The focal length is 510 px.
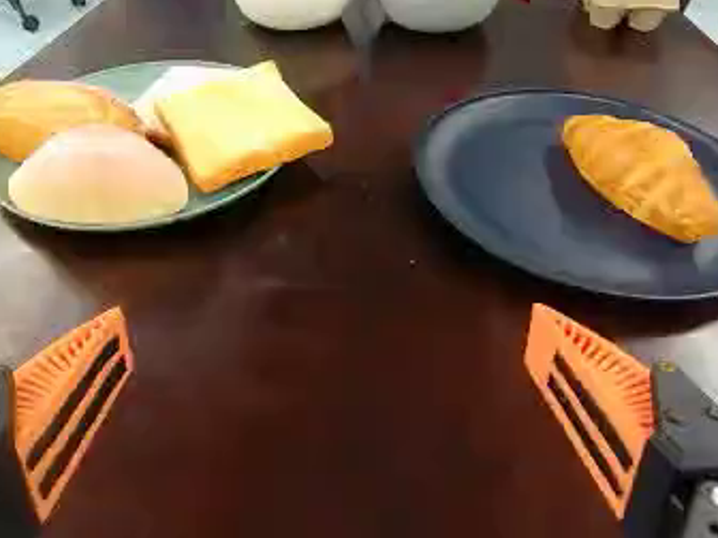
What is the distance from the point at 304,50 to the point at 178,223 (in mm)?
313

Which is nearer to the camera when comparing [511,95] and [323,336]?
[323,336]

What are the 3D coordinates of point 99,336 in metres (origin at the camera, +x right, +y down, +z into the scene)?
(-0.083, 0.021, 0.160)

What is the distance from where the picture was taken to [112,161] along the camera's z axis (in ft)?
1.030

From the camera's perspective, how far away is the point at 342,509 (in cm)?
23.6

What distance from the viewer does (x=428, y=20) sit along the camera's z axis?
1.898 ft

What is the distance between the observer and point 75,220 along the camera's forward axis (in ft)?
1.056

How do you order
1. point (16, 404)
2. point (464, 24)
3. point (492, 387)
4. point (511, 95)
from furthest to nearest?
point (464, 24) > point (511, 95) > point (492, 387) > point (16, 404)

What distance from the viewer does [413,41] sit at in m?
0.593

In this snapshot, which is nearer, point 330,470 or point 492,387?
point 330,470

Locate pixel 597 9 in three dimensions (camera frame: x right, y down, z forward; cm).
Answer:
(29.4, -32.2, 61.5)

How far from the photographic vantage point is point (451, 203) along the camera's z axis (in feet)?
1.205

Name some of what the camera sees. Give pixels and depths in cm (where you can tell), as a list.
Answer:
- croissant [644, 176]: 36.2 cm
- pale round bun [99, 176]: 31.3 cm
- green-rimmed plate [5, 176]
- bread roll [56, 112]: 35.8 cm
- dark blue plate [479, 208]: 37.5 cm
- toast slice [240, 127]: 38.1 cm

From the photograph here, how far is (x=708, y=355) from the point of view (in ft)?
0.989

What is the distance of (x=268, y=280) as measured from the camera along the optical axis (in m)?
0.327

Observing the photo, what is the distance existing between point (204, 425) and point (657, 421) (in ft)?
0.664

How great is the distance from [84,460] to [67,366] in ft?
0.422

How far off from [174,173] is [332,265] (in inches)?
5.01
